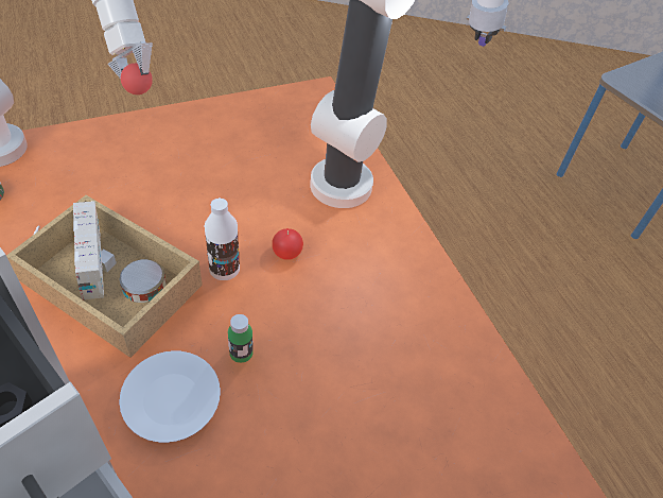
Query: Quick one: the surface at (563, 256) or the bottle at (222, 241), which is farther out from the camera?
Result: The surface at (563, 256)
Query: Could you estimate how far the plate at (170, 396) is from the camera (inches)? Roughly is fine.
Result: About 40 inches
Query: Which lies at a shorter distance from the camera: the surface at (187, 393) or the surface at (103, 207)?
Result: The surface at (187, 393)
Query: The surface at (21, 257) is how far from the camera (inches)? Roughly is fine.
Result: About 44 inches
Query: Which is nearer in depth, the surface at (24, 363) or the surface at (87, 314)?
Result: The surface at (24, 363)
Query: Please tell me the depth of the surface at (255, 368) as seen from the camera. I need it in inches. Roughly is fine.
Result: About 43 inches
